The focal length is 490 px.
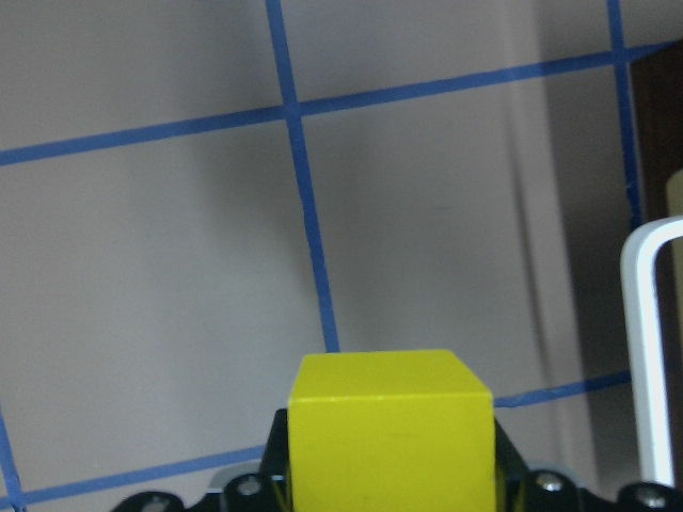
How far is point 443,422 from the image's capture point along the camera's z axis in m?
0.123

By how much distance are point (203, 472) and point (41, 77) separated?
0.964 ft

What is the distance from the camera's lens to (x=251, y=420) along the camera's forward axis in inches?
14.20

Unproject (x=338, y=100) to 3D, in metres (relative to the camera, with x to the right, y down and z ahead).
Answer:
(-0.004, -0.109, 0.343)

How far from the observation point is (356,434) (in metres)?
0.123

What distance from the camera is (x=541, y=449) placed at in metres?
0.384

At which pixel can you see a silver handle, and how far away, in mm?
(651, 341), 216 mm

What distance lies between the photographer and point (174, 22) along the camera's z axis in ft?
1.076

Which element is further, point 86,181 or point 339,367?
point 86,181

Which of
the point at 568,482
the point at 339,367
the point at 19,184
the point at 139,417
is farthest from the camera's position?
the point at 139,417

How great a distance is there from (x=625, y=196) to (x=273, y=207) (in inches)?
10.31

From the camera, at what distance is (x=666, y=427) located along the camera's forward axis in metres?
0.222

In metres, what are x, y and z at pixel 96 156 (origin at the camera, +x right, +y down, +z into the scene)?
(-0.166, -0.068, 0.332)

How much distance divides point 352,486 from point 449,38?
0.315 m

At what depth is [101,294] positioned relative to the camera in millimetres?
341

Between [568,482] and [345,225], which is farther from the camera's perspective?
[345,225]

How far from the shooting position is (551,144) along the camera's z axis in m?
0.361

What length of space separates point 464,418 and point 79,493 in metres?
0.345
